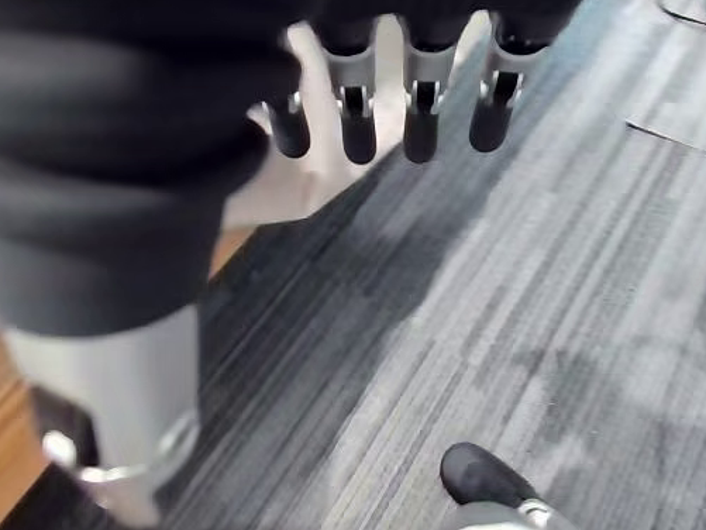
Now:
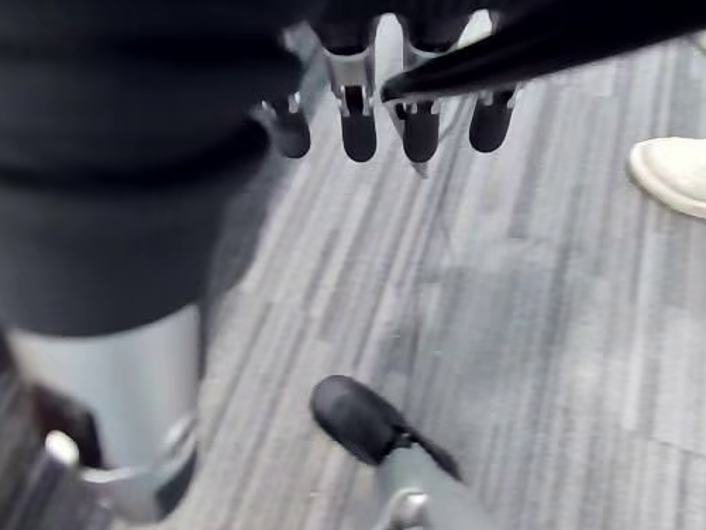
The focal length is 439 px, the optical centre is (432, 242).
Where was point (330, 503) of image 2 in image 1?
out of view
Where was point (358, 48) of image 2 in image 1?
on the gripper
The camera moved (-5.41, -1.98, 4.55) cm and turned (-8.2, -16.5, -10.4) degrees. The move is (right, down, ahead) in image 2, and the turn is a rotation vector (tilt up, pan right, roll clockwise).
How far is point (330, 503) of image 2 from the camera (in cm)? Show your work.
Match in image 1: out of view, so can't triangulate
Depth ≈ 49.8 cm
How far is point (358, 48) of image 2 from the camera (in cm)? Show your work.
Match in image 1: it moves with the camera, so can't triangulate
Depth ≈ 5.6 cm
